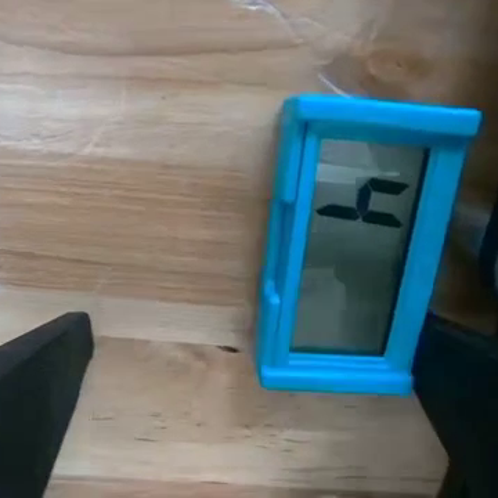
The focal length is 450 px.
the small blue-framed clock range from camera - 0.091 m
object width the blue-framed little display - 0.037 m
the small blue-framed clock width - 0.037 m
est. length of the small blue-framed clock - 0.063 m
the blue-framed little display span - 0.063 m
